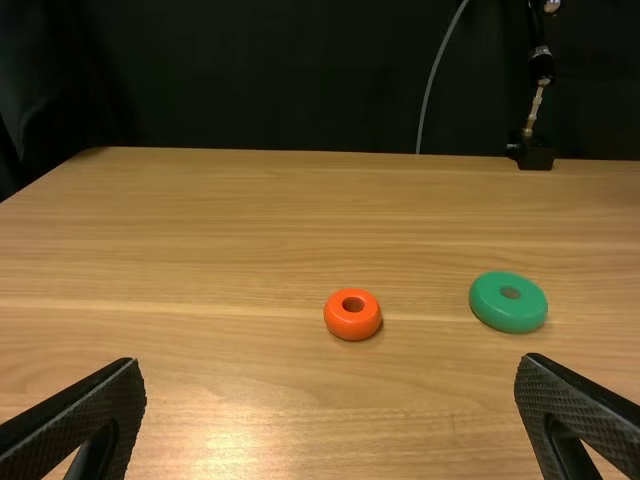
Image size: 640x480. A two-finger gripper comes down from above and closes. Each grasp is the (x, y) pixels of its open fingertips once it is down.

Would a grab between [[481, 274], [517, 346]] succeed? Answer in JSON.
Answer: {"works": true}

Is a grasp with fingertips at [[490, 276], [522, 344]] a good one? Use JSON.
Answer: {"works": true}

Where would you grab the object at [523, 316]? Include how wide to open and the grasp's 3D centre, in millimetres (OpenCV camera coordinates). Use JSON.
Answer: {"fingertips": [[456, 289], [558, 326]], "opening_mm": 80, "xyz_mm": [146, 56, 314]}

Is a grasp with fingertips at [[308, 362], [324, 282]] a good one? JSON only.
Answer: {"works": false, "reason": "slips"}

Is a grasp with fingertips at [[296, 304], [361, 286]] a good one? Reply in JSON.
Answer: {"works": false, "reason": "misses"}

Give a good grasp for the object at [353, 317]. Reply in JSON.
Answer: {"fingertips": [[310, 318], [393, 325]]}

